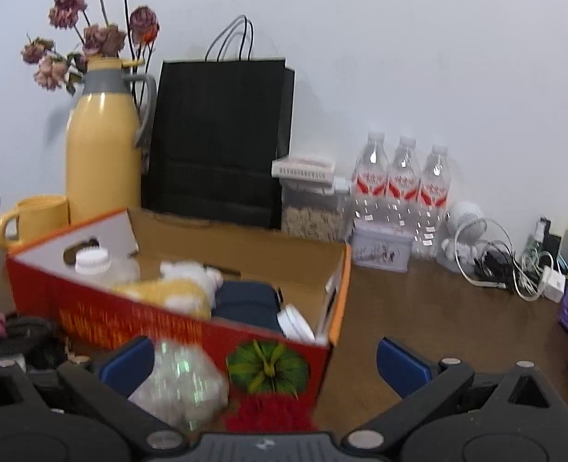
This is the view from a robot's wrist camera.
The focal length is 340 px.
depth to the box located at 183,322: 8.8 inches
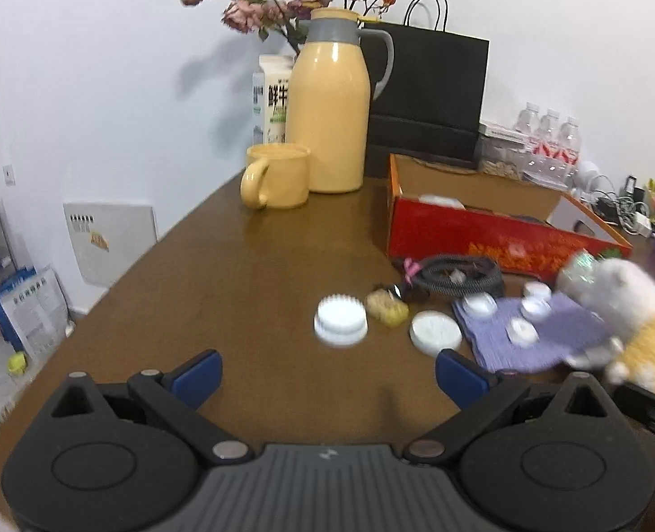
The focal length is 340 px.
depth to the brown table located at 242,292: 11.6 inches
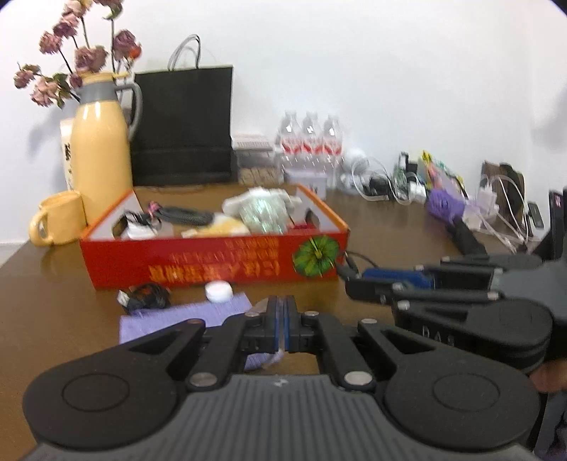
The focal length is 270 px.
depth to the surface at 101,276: 10.5 inches
